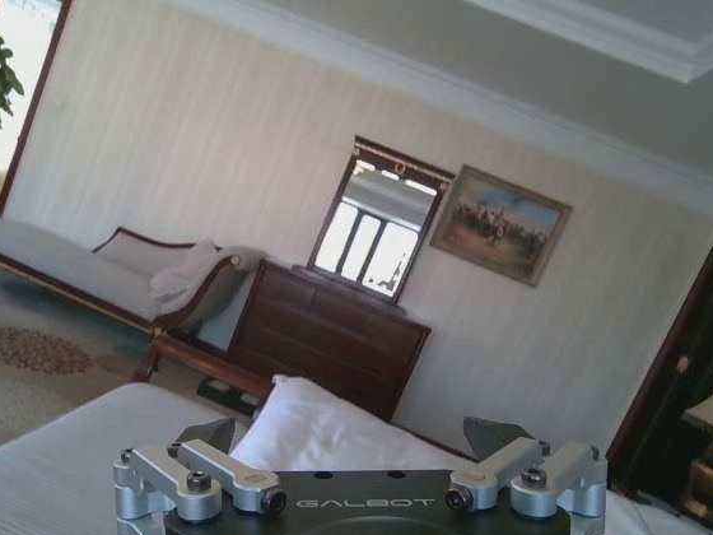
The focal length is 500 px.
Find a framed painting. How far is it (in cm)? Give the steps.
Pixel: (501, 226)
Edge pixels: (446, 204), (553, 247)
Size in the image = √((553 - 446)² + (247 - 204)²) = 115 px
Real size ≈ 79.6 cm
Distance from the camera = focal length · real size / size in the image = 500 · 79.6 / 115 = 346.1 cm
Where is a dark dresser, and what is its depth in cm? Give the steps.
Pixel: (311, 328)
Edge pixels: (246, 308), (412, 370)
Size in the image = √((412 - 246)² + (370 - 308)²) = 177 px
Real size ≈ 113.2 cm
Distance from the camera = focal length · real size / size in the image = 500 · 113.2 / 177 = 319.8 cm
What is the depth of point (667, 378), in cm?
334.0
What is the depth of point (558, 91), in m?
3.012
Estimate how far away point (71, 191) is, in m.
3.768
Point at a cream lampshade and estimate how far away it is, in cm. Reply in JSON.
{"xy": [709, 414], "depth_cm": 224.5}
